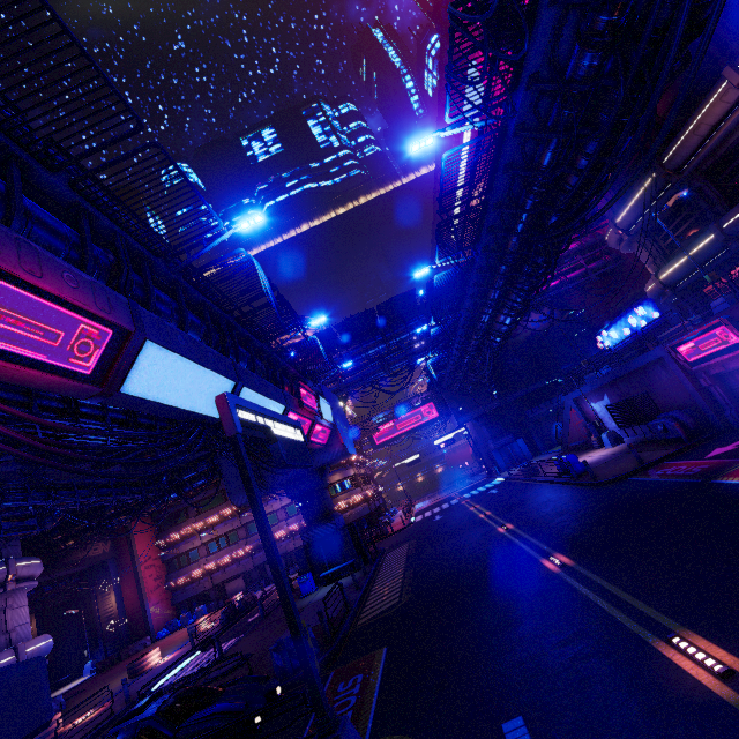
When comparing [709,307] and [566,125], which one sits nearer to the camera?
[566,125]

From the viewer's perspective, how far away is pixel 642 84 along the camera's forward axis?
960cm

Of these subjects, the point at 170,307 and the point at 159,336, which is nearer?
the point at 159,336

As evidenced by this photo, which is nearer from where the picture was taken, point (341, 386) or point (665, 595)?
point (665, 595)

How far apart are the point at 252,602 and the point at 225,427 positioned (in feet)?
103

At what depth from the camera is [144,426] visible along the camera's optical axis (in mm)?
14758

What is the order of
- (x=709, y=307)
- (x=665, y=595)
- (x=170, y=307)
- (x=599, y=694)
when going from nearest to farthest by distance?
(x=599, y=694) → (x=665, y=595) → (x=170, y=307) → (x=709, y=307)

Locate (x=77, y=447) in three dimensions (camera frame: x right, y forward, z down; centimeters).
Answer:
(-581, 736, 155)

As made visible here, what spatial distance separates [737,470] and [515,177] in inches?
496

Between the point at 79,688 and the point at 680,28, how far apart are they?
49.3m

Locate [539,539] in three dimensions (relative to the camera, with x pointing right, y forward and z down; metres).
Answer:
(6.67, 14.48, 6.67)

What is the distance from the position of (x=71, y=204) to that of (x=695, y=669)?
14.4 meters

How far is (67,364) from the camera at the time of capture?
7273mm

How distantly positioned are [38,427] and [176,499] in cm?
2484

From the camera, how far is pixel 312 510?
27.5 m

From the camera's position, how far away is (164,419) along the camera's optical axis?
15930 mm

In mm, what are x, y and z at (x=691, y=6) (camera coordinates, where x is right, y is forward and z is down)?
(6463, 7426, -7298)

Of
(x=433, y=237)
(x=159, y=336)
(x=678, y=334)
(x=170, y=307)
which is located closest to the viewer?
(x=159, y=336)

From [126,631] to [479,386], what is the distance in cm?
4616

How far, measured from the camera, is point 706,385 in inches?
697

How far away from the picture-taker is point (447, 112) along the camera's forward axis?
33.9 ft

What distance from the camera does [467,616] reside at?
10.8m

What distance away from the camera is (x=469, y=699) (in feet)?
23.4
